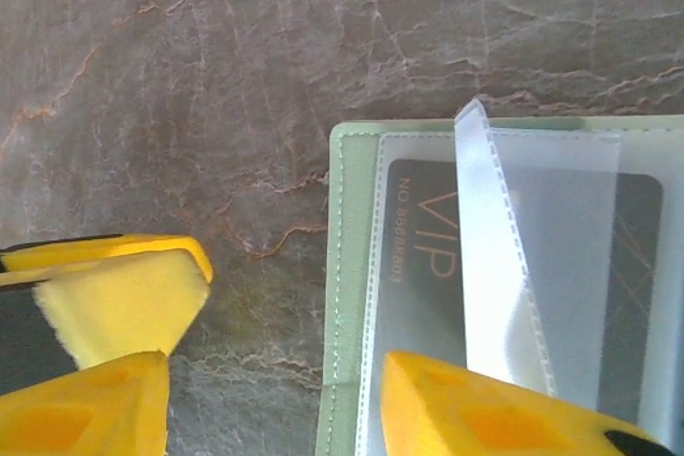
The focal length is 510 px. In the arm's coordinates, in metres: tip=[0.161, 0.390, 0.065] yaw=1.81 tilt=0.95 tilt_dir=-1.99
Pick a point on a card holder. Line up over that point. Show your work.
Card holder: pixel (651, 233)
Where the gripper would land: (401, 341)
Error right in the image ≈ 0.050 m
Error up in the image ≈ 0.026 m
Image right, in the arm's axes = (cos(yaw), sin(yaw)) = (cos(1.81), sin(1.81)) = (-0.237, 0.972)
Image up, in the arm's axes = (-sin(yaw), cos(yaw)) = (-0.972, -0.237)
Move = error right × image right + error up × image up = 0.050 × (-0.237, 0.972) + 0.026 × (-0.972, -0.237) = (-0.037, 0.042) m
Goal = tip + move = (0.161, 0.390) + (-0.037, 0.042) = (0.124, 0.432) m
Length of the move = √((-0.037)² + 0.042²) = 0.056 m
Lined up before moving (within 0.02 m)? 0.056 ≥ 0.02, so no
